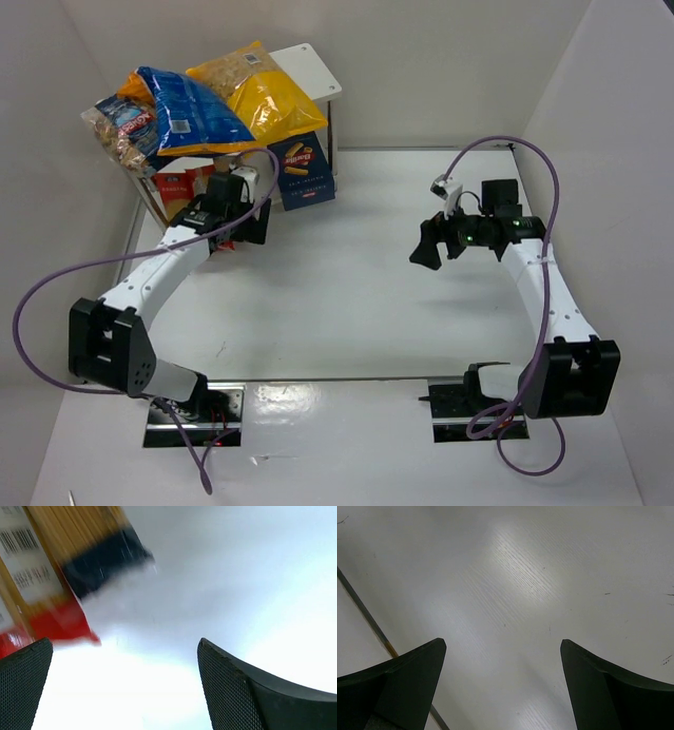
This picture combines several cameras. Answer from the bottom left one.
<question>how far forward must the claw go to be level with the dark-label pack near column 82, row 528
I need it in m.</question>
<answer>The dark-label pack near column 82, row 528: 0.087 m.</answer>
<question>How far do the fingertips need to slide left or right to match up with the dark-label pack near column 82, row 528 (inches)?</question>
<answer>Something like 1.3 in left.</answer>
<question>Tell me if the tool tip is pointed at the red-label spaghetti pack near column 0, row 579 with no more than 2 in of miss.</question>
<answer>No</answer>
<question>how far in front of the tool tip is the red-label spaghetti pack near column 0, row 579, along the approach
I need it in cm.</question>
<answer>5.3 cm.</answer>
